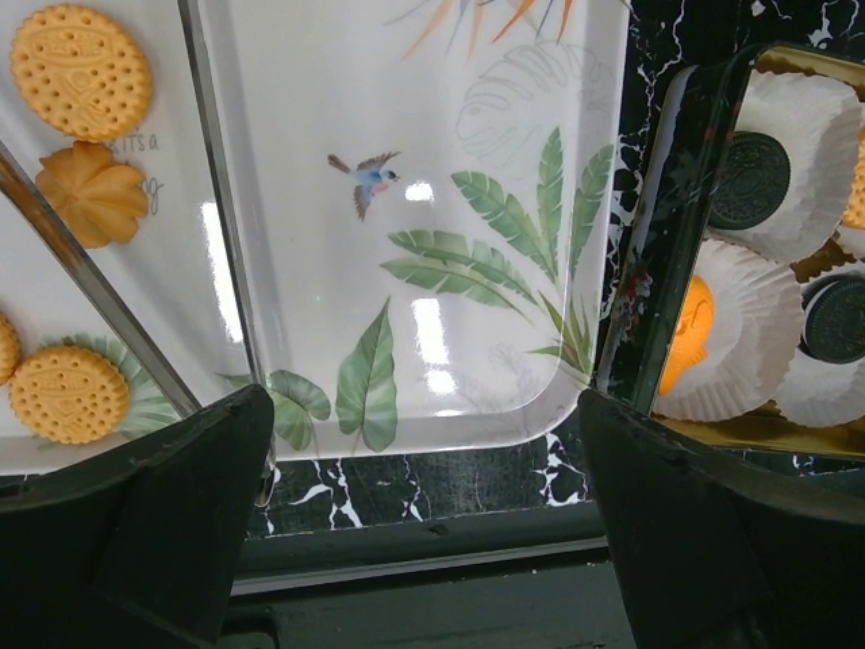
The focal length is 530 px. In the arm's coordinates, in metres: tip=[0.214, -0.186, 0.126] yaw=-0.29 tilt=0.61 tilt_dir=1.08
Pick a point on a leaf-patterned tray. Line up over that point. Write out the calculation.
Leaf-patterned tray: at (422, 145)
Spot straight below the gripper: (399, 308)
Error right in the image ≈ 0.010 m
Error up in the image ≈ 0.075 m
Image right, in the arm's axes = (cos(yaw), sin(yaw)) = (cos(-0.29), sin(-0.29)) = (0.958, -0.286)
Image up, in the arm's axes = (-sin(yaw), cos(yaw)) = (0.286, 0.958)
Move = error right * image right + error up * image up = 0.010 * (0.958, -0.286) + 0.075 * (0.286, 0.958) = (0.031, 0.069) m
Target = tip + move = (0.214, -0.186) + (0.031, 0.069) = (0.245, -0.117) m
Distance to move = sqrt(0.031^2 + 0.069^2) = 0.076 m
Lined up to begin with (within 0.02 m)? 0.076 >= 0.02, so no
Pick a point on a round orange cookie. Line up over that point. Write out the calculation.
Round orange cookie: at (10, 348)
Spot straight below the gripper: (399, 308)
Error right in the image ≈ -0.170 m
Error up in the image ≈ -0.012 m
Image right, in the arm's axes = (cos(yaw), sin(yaw)) = (cos(-0.29), sin(-0.29)) = (0.958, -0.286)
Image up, in the arm's axes = (-sin(yaw), cos(yaw)) = (0.286, 0.958)
Move = error right * image right + error up * image up = -0.170 * (0.958, -0.286) + (-0.012) * (0.286, 0.958) = (-0.166, 0.037) m
Target = tip + move = (0.214, -0.186) + (-0.166, 0.037) = (0.048, -0.149) m
Distance to move = sqrt((-0.166)^2 + 0.037^2) = 0.170 m
Lined up to begin with (within 0.02 m)? 0.170 >= 0.02, so no
